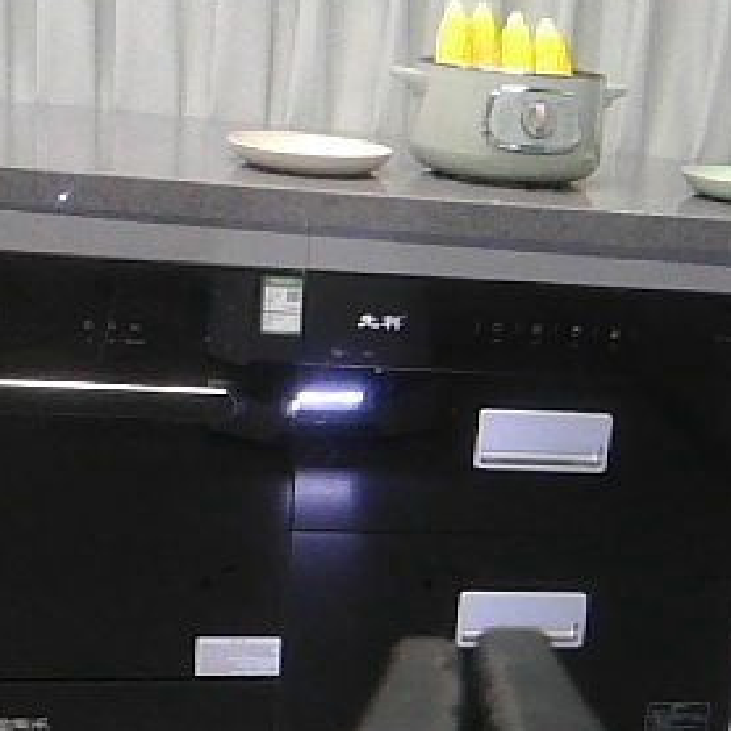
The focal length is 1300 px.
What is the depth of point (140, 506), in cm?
147.1
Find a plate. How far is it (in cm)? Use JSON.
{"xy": [308, 151], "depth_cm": 159.6}
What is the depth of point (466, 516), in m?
1.56
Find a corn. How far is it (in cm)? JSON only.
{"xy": [500, 38], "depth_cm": 169.6}
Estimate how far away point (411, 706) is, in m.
0.10
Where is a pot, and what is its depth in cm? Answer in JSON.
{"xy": [508, 124], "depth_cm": 150.9}
